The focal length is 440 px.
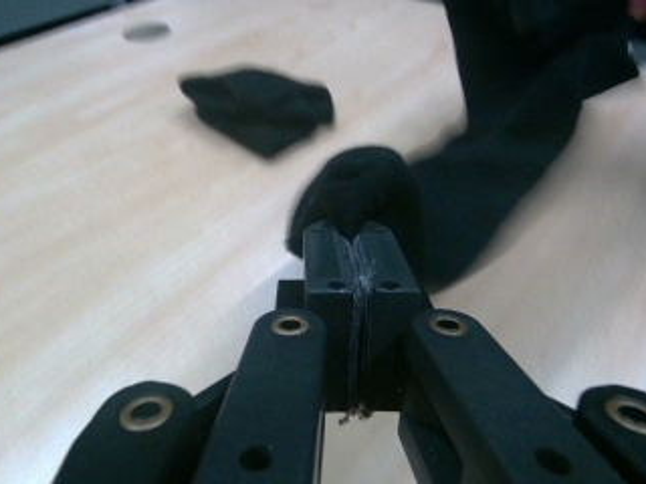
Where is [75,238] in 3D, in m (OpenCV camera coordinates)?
(-0.143, -0.002, 0.246)

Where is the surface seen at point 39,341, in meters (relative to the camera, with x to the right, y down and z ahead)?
(-0.134, 0.047, 0.199)

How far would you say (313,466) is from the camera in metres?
0.049

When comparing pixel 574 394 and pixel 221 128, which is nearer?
pixel 574 394

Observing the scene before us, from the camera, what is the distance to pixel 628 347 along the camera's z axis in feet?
0.651

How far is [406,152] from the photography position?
0.302 m

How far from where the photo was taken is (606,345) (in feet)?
0.655

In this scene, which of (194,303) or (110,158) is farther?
(110,158)

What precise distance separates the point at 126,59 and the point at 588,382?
444 mm

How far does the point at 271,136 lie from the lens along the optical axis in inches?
11.61

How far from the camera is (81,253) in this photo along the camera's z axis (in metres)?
0.239

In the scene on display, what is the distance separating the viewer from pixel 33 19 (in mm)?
1351

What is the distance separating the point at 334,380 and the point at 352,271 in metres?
0.022

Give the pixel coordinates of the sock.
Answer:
(356, 192)

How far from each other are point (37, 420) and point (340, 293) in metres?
0.165

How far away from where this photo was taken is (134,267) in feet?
0.758

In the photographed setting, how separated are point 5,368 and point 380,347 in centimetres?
19.2

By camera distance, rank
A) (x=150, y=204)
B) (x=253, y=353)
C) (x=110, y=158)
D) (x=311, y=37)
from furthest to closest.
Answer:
(x=311, y=37) → (x=110, y=158) → (x=150, y=204) → (x=253, y=353)
